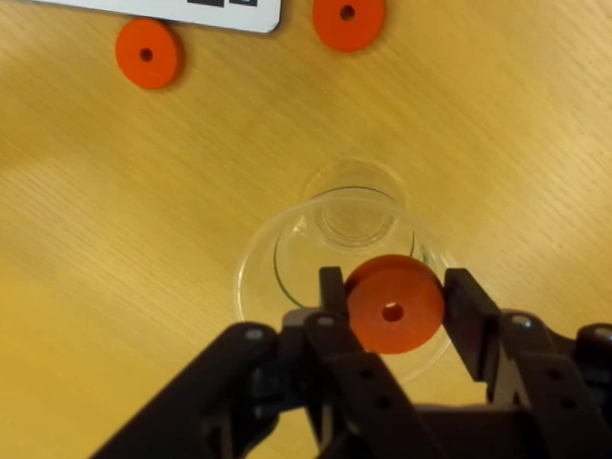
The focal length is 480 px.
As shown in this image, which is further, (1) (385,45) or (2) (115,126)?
(2) (115,126)

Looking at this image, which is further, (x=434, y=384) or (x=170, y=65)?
(x=434, y=384)

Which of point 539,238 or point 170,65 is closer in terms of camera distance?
point 170,65

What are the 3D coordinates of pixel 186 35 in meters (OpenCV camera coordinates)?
(-0.067, -0.108, 0.269)

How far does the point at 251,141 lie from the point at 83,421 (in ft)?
0.94

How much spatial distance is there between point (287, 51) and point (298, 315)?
0.17m

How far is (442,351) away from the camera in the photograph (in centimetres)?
31.5

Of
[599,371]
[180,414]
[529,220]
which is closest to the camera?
[180,414]

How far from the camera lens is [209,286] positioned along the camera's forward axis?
334 millimetres

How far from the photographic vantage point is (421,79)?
263 mm

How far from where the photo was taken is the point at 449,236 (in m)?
0.30

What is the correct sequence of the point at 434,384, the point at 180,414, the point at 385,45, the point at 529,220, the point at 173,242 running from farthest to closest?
the point at 434,384
the point at 173,242
the point at 529,220
the point at 385,45
the point at 180,414

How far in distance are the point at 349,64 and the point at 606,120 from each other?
14.2 centimetres

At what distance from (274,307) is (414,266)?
0.19m

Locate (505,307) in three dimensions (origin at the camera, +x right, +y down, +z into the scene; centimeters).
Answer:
(13.0, 5.1, 31.2)

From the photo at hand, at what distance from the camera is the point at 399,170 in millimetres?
285

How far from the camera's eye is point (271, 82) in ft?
0.90

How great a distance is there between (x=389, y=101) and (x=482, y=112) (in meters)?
0.05

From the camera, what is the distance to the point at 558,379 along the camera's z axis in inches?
3.75

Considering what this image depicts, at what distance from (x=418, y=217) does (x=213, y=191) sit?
0.13 metres

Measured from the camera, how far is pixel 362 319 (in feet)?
0.54

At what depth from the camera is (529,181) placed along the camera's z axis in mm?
278

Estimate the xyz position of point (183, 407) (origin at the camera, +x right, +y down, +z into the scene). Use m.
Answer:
(-0.024, 0.035, 0.093)
